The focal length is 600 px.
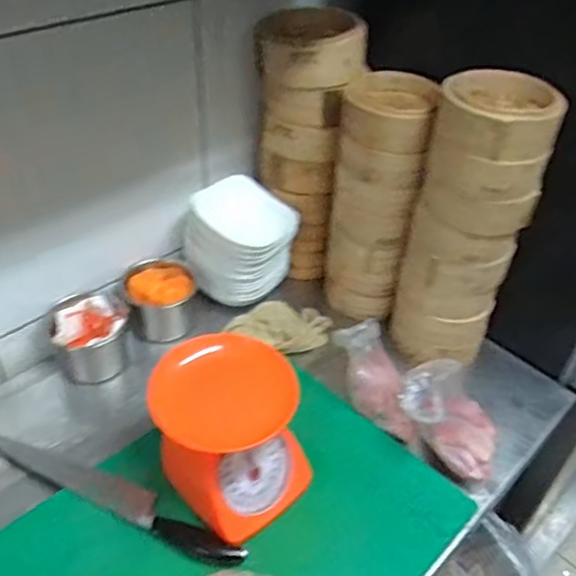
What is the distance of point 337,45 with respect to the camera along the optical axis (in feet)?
3.011

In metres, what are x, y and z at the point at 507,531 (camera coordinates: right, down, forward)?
(0.432, 0.479, 1.187)

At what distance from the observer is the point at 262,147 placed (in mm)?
1066

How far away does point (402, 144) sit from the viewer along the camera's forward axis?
86.8cm

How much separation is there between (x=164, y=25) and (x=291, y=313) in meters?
0.507

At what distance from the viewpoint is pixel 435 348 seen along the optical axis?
1.011 metres

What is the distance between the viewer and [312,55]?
0.920 m

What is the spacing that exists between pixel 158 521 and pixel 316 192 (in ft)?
1.967

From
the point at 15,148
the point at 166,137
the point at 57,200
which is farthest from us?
the point at 166,137

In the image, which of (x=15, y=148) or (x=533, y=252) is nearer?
(x=15, y=148)

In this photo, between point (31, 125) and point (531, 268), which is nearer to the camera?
point (31, 125)

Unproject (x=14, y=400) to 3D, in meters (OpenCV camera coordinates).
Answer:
(-0.452, 0.186, 0.998)

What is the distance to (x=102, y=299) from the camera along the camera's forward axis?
1004mm

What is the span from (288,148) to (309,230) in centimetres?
16.0

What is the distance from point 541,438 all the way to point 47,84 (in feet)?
2.927

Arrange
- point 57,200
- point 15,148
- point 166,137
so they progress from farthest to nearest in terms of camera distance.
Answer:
1. point 166,137
2. point 57,200
3. point 15,148

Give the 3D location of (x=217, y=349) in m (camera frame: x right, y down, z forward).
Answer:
(-0.086, 0.075, 0.739)

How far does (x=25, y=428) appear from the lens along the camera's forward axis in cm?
100.9

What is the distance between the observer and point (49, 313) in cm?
95.2

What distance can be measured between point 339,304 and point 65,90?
23.14 inches

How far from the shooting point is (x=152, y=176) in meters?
1.018

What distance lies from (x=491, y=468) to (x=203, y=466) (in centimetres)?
42.0
